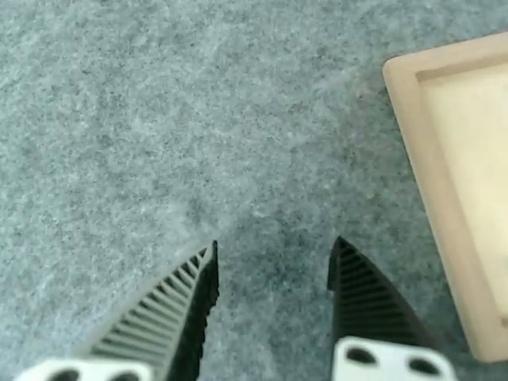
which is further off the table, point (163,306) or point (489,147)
Point (163,306).
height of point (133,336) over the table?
63 mm.
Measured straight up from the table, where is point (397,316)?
53 mm.
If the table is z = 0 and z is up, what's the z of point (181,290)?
48 mm.
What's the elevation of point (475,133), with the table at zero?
0 mm.
